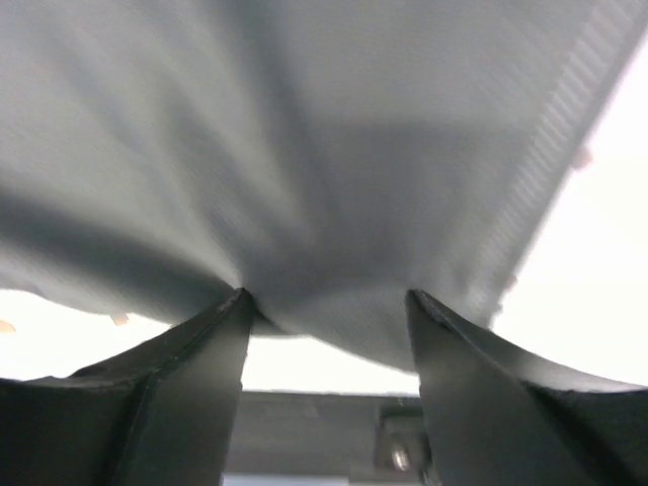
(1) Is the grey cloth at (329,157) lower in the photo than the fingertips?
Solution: No.
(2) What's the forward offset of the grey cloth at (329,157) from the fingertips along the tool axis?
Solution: Approximately 1.7 cm.
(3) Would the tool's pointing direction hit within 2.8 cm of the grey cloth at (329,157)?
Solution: no
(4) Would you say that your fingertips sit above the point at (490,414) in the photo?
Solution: Yes.
